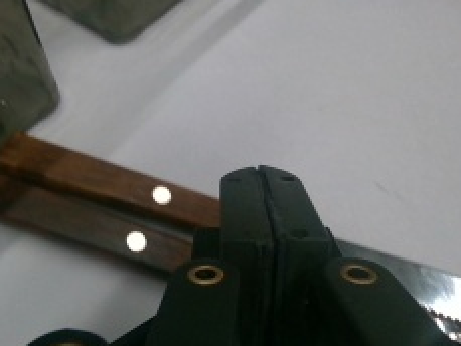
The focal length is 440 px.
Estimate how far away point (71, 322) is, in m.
0.13
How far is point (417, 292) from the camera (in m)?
0.14
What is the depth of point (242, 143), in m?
0.17
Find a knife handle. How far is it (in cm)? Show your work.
Pixel: (59, 169)
Opposite edges: (103, 201), (115, 165)
Apparent size = √((115 - 103)² + (201 - 165)²) = 38 px
Physical size ≈ 1.3 cm
Depth = focal length · physical size / apparent size = 440 · 1.3 / 38 = 15.1 cm
